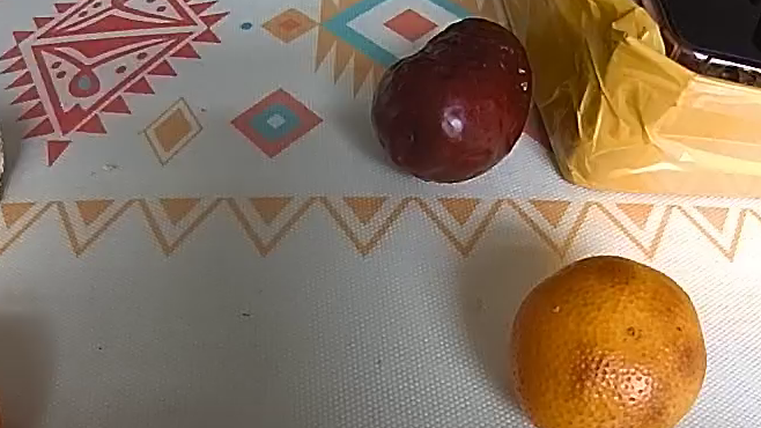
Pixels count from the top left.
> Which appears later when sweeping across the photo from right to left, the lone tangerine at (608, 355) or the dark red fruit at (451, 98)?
the dark red fruit
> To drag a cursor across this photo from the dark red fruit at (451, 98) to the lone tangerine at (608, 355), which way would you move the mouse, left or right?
right
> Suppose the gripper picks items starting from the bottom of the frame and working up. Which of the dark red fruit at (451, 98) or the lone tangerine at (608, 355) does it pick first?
the lone tangerine
